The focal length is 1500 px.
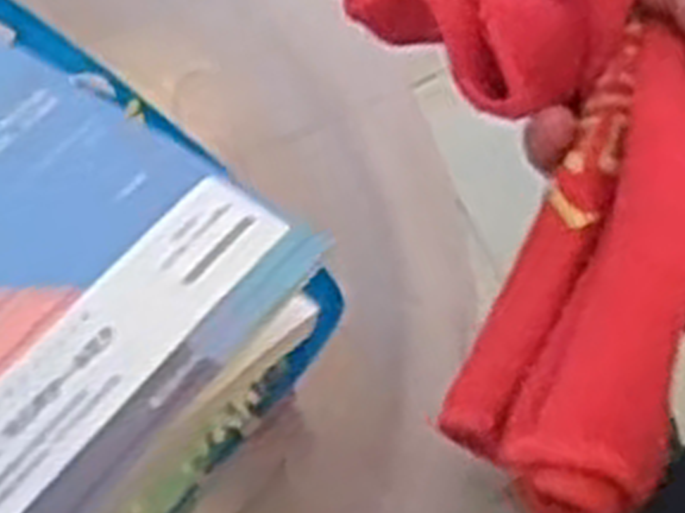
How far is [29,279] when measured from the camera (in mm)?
416

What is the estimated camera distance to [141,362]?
403mm

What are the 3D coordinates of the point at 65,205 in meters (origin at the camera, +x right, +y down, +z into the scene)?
(-0.077, -0.015, 0.432)

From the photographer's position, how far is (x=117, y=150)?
0.45m

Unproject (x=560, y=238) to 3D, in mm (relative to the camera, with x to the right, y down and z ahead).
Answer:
(50, -4, 339)

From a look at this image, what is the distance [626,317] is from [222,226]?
6.21 inches

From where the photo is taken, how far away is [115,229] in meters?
0.43

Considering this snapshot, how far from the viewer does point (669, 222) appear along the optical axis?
1.035ft

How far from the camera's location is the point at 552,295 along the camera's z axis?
0.33m

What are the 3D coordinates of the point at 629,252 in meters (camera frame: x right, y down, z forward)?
(0.061, -0.001, 0.313)

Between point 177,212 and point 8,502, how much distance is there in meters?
0.10

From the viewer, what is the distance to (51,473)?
0.38 m

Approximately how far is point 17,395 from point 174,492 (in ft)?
0.56

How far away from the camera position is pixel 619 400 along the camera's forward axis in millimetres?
302

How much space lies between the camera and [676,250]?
0.31m
